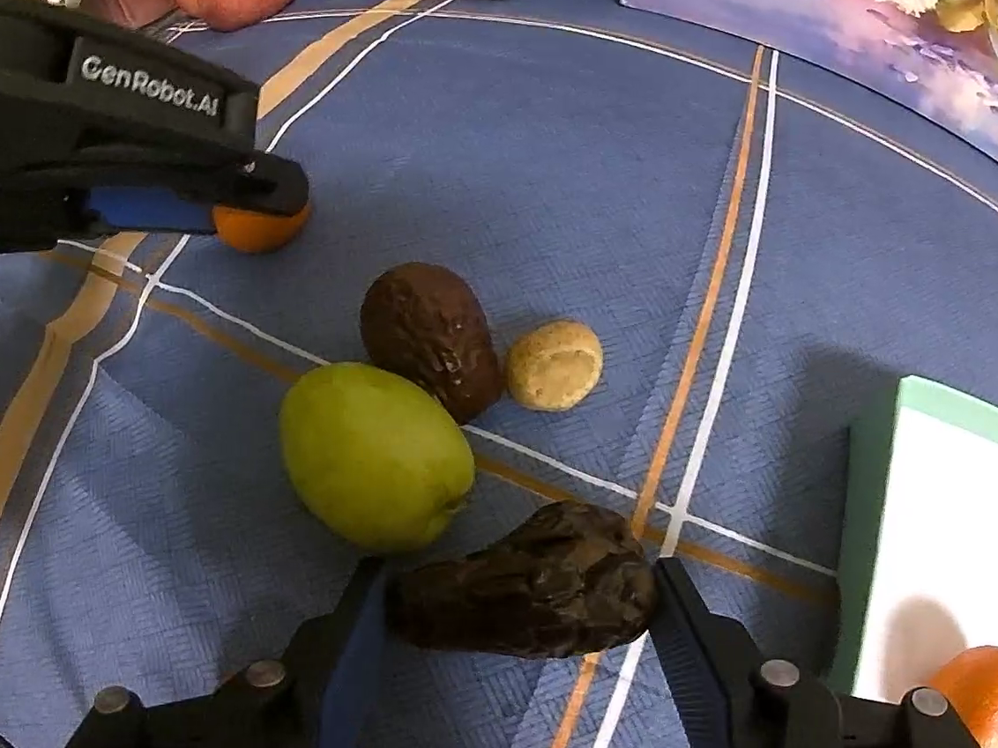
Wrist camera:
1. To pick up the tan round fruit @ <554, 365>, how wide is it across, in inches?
1.0in
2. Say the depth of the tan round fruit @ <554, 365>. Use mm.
133mm
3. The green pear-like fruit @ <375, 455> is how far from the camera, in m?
0.110m
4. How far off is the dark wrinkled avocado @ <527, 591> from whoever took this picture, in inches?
3.7in
